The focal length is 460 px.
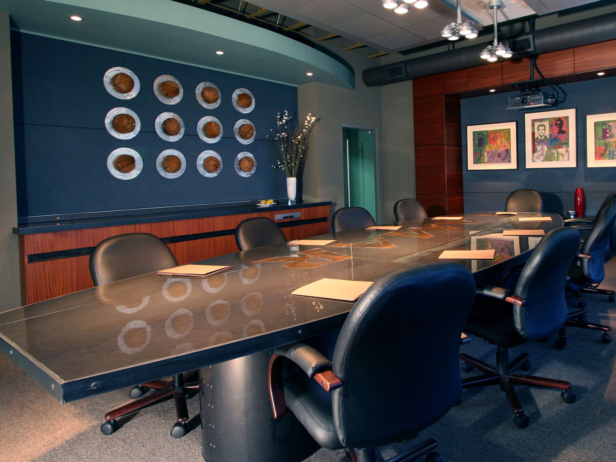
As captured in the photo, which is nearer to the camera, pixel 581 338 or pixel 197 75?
pixel 581 338

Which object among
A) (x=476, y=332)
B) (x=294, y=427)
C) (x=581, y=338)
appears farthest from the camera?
(x=581, y=338)

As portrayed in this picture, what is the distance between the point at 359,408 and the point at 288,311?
1.50 ft

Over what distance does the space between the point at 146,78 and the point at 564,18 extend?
18.0 feet

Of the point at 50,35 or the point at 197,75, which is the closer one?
the point at 50,35

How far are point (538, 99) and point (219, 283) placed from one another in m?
5.63

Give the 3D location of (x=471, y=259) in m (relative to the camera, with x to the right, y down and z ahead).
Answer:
(0.91, 0.16, 2.50)

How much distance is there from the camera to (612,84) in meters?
6.08

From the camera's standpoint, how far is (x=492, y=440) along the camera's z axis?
210 cm

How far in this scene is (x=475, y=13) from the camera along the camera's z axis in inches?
201

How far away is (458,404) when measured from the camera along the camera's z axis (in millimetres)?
2442

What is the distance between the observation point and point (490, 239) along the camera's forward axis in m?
3.22

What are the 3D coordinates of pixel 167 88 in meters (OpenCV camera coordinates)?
(-1.59, -1.62, 5.33)

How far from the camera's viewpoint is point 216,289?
6.96ft

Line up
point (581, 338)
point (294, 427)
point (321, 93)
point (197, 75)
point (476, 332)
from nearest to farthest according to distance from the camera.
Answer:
point (294, 427), point (476, 332), point (581, 338), point (197, 75), point (321, 93)

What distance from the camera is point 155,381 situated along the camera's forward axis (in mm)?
2760

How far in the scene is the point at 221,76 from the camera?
588 cm

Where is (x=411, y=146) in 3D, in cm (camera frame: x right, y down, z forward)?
(178, -145, 778)

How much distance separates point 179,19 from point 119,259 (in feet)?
8.35

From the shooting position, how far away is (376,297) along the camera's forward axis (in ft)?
4.14

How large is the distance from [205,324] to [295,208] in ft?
14.9

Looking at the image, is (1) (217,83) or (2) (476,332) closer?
(2) (476,332)

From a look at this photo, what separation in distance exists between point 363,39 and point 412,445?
5400 mm
